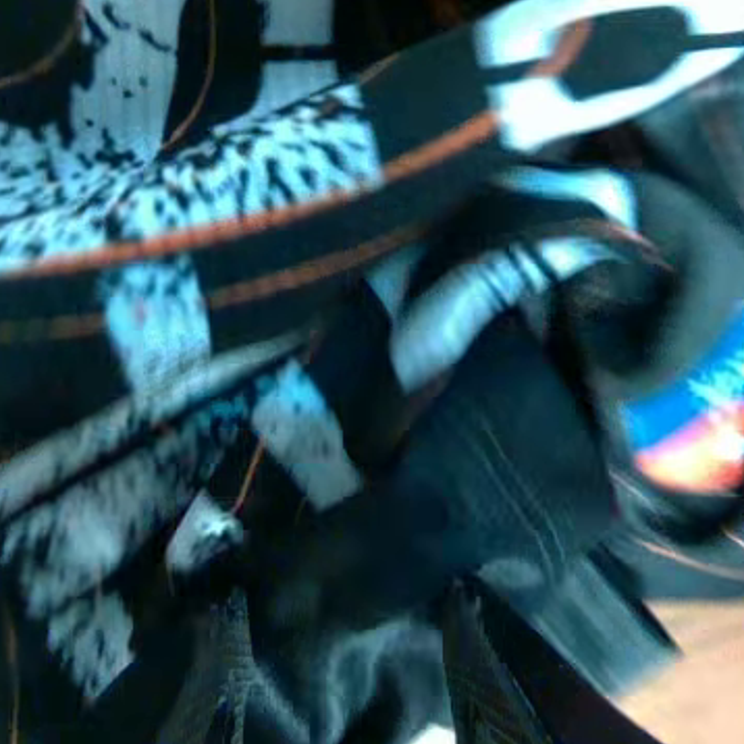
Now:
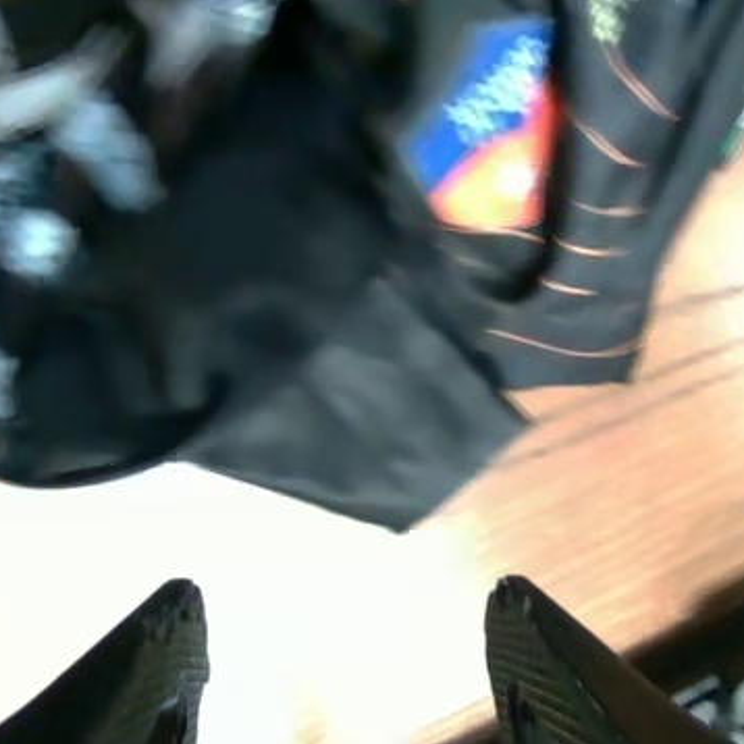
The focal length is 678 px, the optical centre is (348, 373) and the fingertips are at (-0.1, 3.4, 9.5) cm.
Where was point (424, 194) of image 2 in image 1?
[634, 452]
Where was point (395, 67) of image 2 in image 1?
[646, 337]
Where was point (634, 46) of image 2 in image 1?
out of view
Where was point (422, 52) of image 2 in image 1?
[678, 324]
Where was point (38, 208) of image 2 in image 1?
[215, 494]
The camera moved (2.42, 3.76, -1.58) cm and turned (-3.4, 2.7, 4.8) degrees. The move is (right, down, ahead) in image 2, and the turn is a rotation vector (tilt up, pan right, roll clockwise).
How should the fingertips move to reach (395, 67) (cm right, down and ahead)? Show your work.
Match in image 1: (646, 337)
Lens distortion: small
With the camera's turn undone = (646, 337) rotated by (3.4, -2.7, -4.8) degrees = (605, 274)
Parallax in x = 605 - 395 = 210 px
Pixels from centre = 605 - 348 = 257 px
Depth = (focal length × move right - pixels from centre × move ahead) / parallax = (678 × 2.42 - 257 × (-1.58)) / 210 = (1640.76 - (-406.06)) / 210 = 2046.82 / 210 = 9.7 cm
Right of the camera = (x - centre x) × depth / focal length = (395 - 348) × 9.7 / 678 = 0.7 cm
Down from the camera = (y - centre y) × depth / focal length = (67 - 373) × 9.7 / 678 = -4.4 cm
Offset = (right, down, depth) - fingertips = (0.7, -4.4, 9.7) - (-0.1, 3.4, 9.5) = (0.8, -7.8, 0.2) cm
Between the fingers? no
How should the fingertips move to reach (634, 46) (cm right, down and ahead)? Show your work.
Match in image 1: out of view, so can't triangulate
Depth ≈ 11.5 cm
Right of the camera = (x - centre x) × depth / focal length = (634 - 348) × 11.5 / 678 = 4.9 cm
Down from the camera = (y - centre y) × depth / focal length = (46 - 373) × 11.5 / 678 = -5.5 cm
Offset = (right, down, depth) - fingertips = (4.9, -5.5, 11.5) - (-0.1, 3.4, 9.5) = (5.0, -8.9, 2.0) cm
Between the fingers? no
